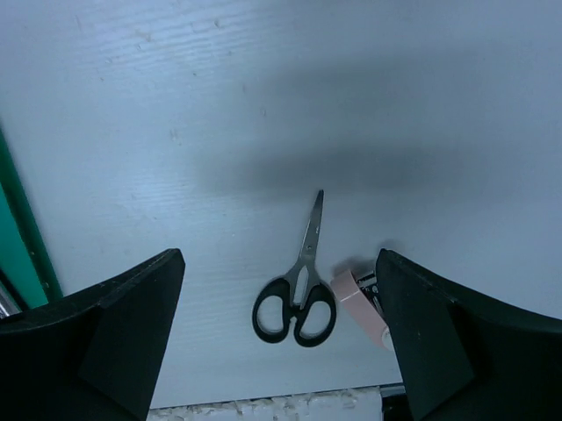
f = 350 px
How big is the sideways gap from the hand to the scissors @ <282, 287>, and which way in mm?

3 millimeters right

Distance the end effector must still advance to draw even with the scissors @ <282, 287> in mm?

~32 millimeters

